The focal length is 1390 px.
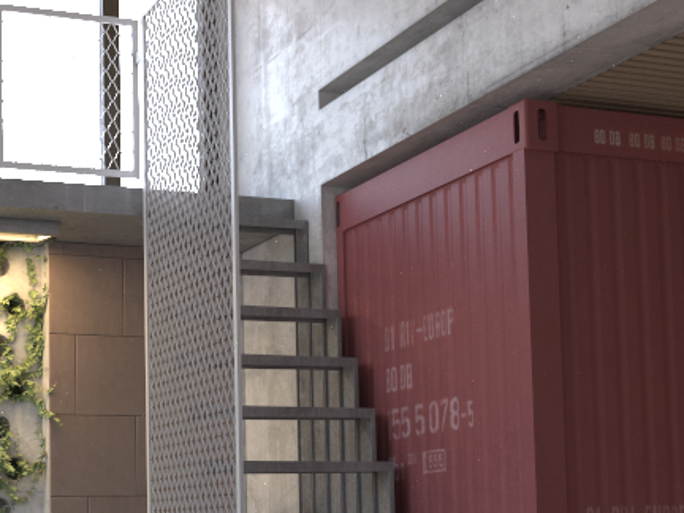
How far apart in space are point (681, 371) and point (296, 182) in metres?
2.74

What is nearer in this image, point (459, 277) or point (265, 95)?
point (459, 277)

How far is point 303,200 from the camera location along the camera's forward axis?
8342 millimetres

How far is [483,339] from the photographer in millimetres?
6701

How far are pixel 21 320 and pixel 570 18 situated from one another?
4091mm

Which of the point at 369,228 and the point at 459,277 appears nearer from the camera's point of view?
the point at 459,277

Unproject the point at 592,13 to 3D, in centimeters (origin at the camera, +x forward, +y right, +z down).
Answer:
(592, 100, -97)

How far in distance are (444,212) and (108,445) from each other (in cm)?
275

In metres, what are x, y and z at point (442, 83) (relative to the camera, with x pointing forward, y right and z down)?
(6.97, 0.48, -0.83)

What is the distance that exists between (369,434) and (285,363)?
587 mm

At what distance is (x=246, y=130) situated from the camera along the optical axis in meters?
9.20

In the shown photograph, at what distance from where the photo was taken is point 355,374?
7.58 meters

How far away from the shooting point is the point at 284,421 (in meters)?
8.39

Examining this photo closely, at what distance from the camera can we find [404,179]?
745cm

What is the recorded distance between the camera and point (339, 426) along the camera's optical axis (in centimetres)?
769

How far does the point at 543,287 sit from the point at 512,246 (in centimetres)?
27

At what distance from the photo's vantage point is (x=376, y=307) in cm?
768

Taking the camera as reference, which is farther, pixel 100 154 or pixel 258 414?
pixel 100 154

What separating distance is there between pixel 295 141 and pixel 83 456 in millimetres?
2310

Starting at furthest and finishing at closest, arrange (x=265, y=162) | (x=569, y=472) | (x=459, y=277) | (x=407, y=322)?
(x=265, y=162), (x=407, y=322), (x=459, y=277), (x=569, y=472)

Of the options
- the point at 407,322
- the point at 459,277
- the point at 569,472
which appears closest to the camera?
the point at 569,472

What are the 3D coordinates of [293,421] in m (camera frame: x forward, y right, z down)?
(8.26, -0.29, 0.99)

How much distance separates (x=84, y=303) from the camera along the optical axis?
8581 mm
